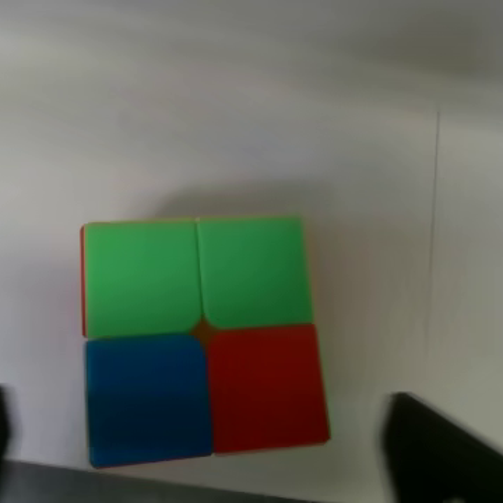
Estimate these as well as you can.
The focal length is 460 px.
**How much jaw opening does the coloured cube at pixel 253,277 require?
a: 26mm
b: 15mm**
a

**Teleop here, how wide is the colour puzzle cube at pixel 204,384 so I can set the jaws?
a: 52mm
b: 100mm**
a

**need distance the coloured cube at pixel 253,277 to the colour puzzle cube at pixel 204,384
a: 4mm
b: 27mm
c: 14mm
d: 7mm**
b

